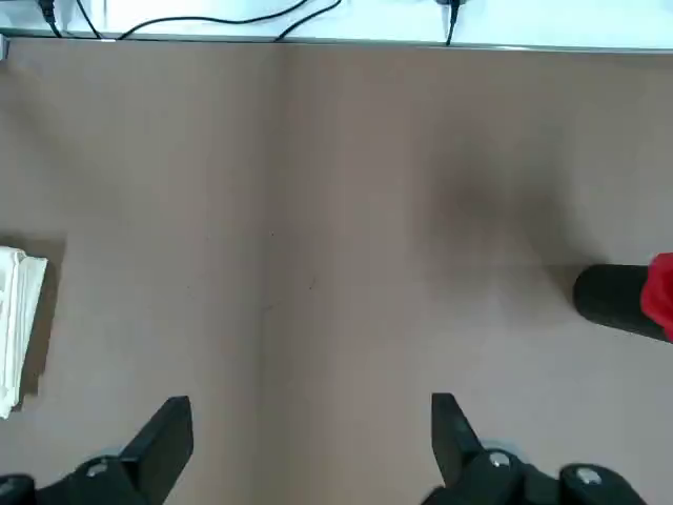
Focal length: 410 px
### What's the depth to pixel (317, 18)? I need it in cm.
64.3 cm

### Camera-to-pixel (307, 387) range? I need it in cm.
63.6 cm

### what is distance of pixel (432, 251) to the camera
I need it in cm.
63.8 cm

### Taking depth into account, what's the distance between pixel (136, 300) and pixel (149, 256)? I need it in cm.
7.2 cm

